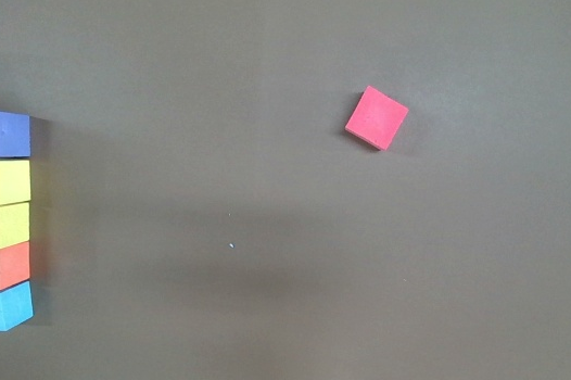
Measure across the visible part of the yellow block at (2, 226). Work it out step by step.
True size ~ 5.9 cm
Endpoints: (2, 206), (2, 248)
Apparent size = 248 - 206 = 42 px
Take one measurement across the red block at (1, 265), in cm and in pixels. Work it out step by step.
True size ~ 5.9 cm
Endpoints: (1, 249), (3, 289)
Apparent size = sqrt((3 - 1)**2 + (289 - 249)**2) = 40 px
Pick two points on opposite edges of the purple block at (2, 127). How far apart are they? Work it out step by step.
True size ~ 5.9 cm
Endpoints: (2, 112), (2, 156)
Apparent size = 156 - 112 = 44 px
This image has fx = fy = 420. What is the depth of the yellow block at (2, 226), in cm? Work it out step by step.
Distance from the camera = focal length * true size / apparent size = 420 * 5.9 / 42 = 59.0 cm
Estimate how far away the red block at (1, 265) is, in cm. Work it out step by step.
Distance from the camera = focal length * true size / apparent size = 420 * 5.9 / 40 = 62.0 cm
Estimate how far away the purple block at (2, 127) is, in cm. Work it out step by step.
Distance from the camera = focal length * true size / apparent size = 420 * 5.9 / 44 = 56.3 cm
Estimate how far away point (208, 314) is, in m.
0.67
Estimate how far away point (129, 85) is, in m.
0.59
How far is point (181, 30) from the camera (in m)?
0.57
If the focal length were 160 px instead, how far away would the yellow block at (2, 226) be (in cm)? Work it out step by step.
Distance from the camera = focal length * true size / apparent size = 160 * 5.9 / 42 = 22.5 cm
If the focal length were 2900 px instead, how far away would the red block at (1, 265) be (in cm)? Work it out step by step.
Distance from the camera = focal length * true size / apparent size = 2900 * 5.9 / 40 = 427.8 cm
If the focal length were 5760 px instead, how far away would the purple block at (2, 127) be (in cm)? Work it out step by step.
Distance from the camera = focal length * true size / apparent size = 5760 * 5.9 / 44 = 772.4 cm
